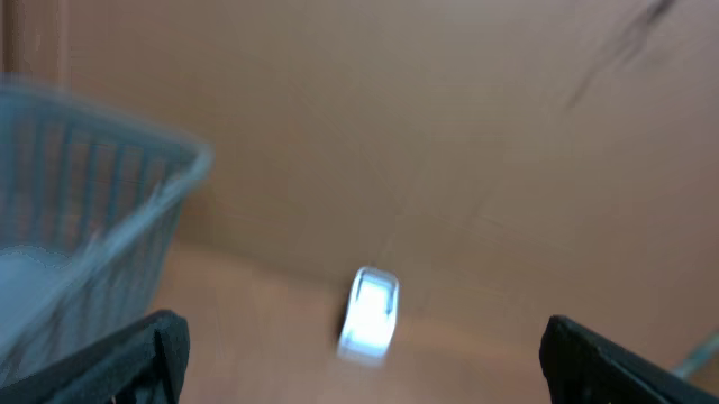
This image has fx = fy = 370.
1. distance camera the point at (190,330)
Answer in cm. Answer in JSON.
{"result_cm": 58.7}
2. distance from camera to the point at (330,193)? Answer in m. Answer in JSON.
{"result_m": 0.697}
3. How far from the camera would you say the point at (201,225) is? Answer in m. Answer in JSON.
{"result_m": 0.726}
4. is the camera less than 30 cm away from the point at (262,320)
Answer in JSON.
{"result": false}
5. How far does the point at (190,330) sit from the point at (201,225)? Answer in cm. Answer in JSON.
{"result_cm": 21.8}
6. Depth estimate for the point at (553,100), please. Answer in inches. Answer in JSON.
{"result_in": 24.7}
